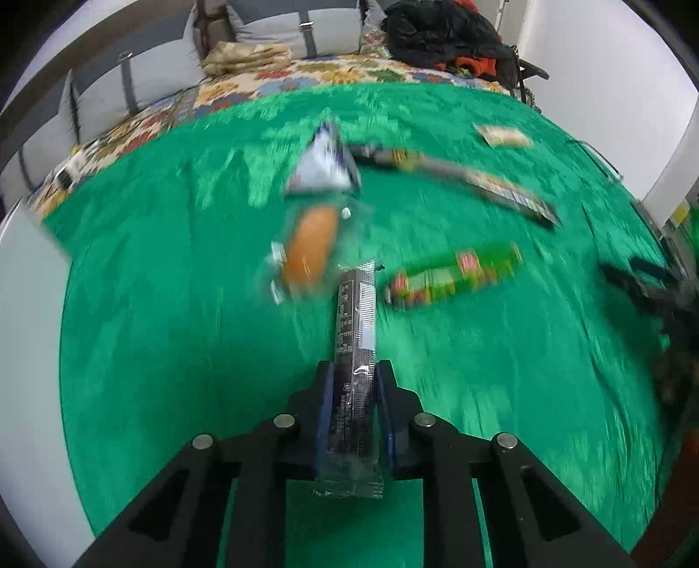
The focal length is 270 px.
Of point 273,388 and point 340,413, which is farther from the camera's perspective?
point 273,388

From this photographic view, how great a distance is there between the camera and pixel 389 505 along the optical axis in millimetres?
103

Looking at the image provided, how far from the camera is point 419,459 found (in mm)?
64

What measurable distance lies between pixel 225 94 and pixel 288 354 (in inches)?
30.40

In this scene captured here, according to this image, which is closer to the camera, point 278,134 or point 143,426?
point 143,426

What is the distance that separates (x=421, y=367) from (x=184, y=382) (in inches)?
5.24

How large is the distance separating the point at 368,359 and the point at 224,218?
0.153 m

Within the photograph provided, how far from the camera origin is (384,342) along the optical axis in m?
0.144

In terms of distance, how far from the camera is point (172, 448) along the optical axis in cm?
10.7

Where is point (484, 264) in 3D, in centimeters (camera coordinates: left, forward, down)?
(-8.5, 15.8, -2.3)

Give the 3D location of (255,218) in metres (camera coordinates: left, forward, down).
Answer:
(0.072, 0.183, -0.060)

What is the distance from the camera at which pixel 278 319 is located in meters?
0.147

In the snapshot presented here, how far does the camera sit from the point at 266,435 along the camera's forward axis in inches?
2.68

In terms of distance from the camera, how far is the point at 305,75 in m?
0.570

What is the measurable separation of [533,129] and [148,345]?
0.603 metres

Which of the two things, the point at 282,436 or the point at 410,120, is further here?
the point at 410,120

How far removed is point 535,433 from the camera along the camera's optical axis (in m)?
0.118
